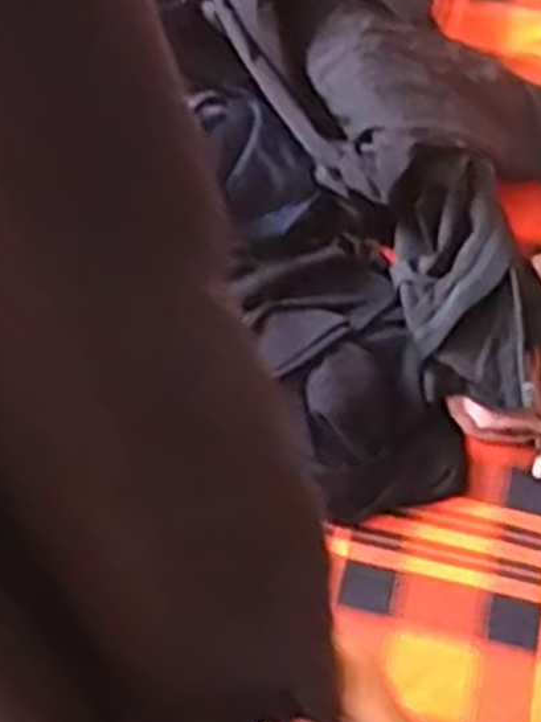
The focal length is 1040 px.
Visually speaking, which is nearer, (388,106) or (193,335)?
(193,335)

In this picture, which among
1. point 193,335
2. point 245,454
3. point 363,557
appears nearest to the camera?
point 193,335

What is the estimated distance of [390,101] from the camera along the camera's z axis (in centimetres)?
91.3

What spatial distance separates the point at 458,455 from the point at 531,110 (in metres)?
0.35

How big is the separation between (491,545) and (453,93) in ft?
1.29

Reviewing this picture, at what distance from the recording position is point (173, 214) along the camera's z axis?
205 millimetres

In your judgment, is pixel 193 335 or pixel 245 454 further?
pixel 245 454

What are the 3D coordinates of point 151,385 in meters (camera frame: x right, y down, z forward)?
(-0.026, 0.006, 0.233)

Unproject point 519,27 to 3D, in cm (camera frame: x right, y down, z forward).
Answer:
(26.6, -35.2, 114.2)

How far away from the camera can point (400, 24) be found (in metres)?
0.95

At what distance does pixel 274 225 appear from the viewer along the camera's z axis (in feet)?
3.13

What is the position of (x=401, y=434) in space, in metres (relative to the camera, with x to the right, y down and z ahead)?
(0.112, 0.064, 0.881)

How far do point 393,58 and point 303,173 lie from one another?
0.411 feet

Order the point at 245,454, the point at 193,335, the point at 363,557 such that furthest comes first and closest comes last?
the point at 363,557
the point at 245,454
the point at 193,335

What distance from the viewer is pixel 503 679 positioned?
796 mm

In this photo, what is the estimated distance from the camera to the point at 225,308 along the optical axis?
0.745ft

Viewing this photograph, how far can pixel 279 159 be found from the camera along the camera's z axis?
3.207 ft

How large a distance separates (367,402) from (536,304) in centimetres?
16.0

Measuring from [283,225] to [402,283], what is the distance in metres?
0.13

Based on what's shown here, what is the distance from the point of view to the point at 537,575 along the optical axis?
838 millimetres

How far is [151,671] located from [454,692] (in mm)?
492

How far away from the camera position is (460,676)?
2.592 ft
